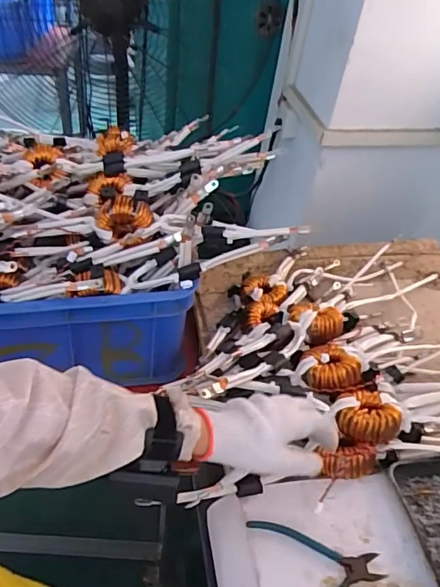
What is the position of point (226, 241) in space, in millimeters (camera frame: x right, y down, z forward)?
(6, -69, 669)

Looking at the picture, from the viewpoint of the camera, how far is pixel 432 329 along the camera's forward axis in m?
0.879

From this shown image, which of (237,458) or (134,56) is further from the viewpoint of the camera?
(134,56)

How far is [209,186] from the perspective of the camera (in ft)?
2.318

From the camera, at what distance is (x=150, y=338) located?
28.10 inches

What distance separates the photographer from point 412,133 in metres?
1.434

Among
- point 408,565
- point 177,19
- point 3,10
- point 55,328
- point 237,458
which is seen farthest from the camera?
point 3,10

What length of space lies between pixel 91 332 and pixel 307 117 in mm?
1121

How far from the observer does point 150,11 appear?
113.2 centimetres

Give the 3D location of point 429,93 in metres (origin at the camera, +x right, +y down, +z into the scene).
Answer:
(0.580, -0.557, 1.446)

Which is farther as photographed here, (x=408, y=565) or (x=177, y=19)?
(x=177, y=19)

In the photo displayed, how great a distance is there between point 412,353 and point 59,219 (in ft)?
1.834

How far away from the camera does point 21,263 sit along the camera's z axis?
2.264 feet

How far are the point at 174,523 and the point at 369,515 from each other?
2.458 feet

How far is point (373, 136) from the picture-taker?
4.629ft

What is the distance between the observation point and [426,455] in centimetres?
63.7

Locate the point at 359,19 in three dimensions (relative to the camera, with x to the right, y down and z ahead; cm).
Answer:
(33.5, -66.6, 125.4)

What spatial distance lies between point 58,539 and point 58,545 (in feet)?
0.036

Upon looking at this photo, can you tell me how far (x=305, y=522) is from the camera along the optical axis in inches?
22.34

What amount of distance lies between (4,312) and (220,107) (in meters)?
0.907

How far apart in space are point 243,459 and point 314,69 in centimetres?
129.6

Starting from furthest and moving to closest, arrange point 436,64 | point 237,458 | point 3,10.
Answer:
1. point 3,10
2. point 436,64
3. point 237,458
